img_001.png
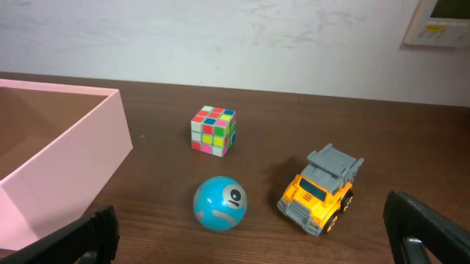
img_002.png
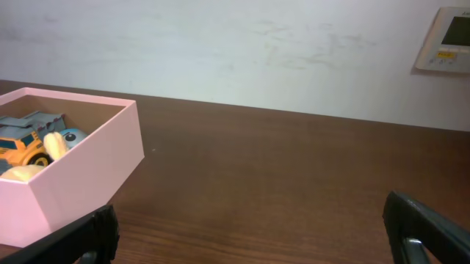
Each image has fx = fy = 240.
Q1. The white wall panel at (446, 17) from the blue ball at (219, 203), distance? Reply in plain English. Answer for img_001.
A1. Around 23.3 in, point to point.

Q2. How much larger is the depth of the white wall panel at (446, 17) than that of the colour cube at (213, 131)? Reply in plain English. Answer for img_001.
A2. 4.8 in farther.

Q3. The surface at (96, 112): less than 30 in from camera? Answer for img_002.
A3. Yes.

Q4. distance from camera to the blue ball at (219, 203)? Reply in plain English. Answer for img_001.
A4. The camera is 9.5 in from the blue ball at (219, 203).

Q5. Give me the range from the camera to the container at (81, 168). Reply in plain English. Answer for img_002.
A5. Close to 10.2 in.

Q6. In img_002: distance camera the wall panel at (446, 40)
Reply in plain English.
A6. It's 19.2 in away.

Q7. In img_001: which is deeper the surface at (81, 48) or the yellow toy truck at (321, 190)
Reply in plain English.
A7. I'd go with the surface at (81, 48).

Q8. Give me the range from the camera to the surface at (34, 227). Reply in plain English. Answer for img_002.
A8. The depth is 9.0 in.

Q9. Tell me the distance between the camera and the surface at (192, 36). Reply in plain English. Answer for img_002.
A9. Depth: 22.0 in.

